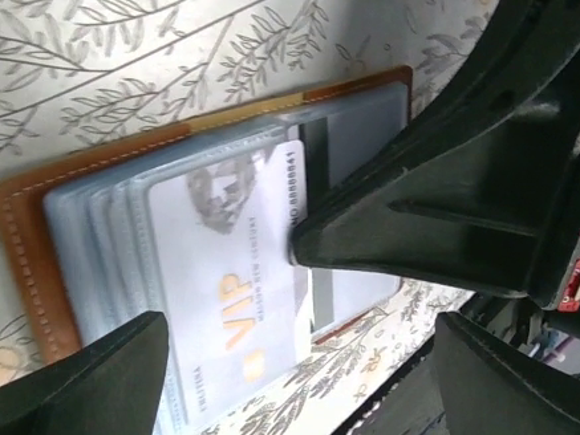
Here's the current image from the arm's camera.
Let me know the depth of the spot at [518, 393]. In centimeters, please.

8.8 centimeters

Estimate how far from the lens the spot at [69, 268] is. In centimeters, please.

15.0 centimeters

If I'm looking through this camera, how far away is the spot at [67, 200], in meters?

0.144 meters

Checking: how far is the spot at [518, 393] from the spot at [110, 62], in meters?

0.121 meters

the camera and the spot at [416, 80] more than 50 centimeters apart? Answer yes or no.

No

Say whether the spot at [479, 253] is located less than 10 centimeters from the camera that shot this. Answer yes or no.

No

